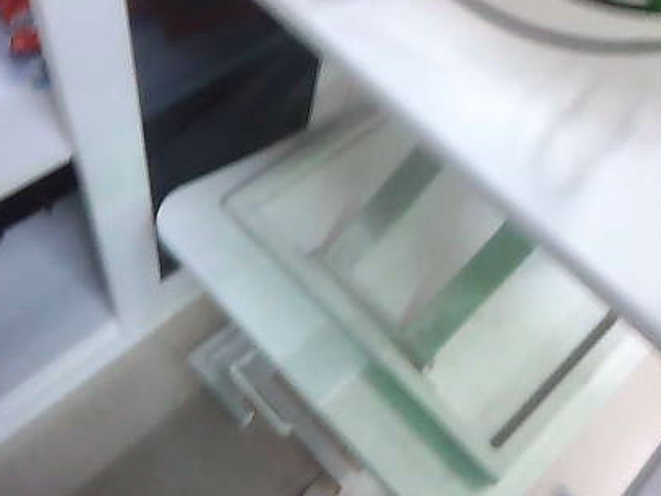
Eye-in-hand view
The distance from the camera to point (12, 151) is 26.6 in.
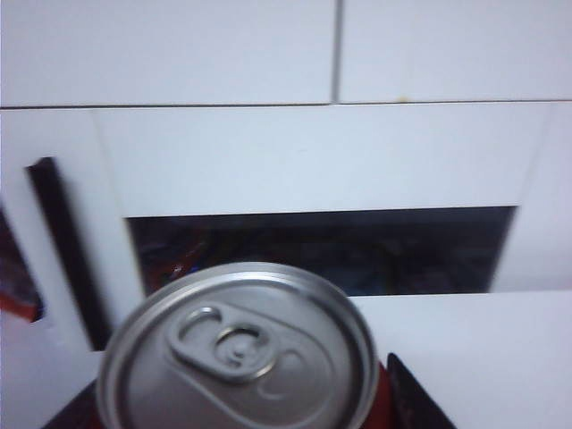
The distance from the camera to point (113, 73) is 8.2 in.
